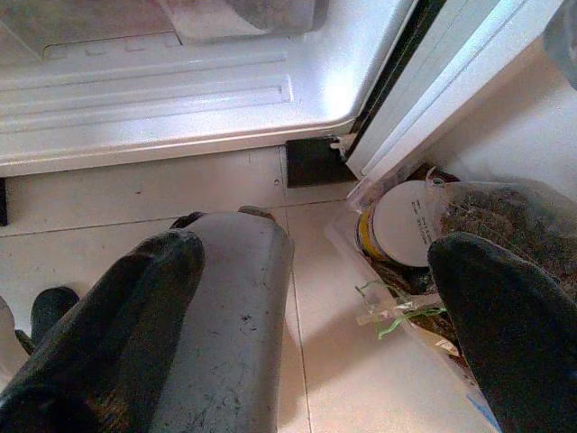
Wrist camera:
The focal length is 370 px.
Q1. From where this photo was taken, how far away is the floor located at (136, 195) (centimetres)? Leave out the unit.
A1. 50.6

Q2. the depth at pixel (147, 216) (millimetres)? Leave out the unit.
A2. 504

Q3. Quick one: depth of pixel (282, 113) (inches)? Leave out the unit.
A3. 15.6

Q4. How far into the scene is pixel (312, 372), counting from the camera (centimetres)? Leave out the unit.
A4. 55.2

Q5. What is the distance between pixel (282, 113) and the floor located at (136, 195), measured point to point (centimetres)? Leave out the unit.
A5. 24.6

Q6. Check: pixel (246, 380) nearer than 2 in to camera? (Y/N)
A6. N

